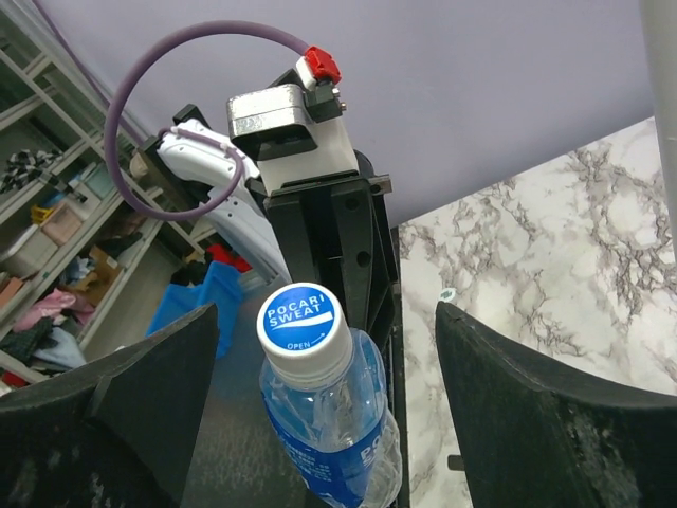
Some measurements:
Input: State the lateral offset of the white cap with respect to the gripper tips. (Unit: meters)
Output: 0.007 left
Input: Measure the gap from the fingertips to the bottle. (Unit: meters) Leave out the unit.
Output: 0.022
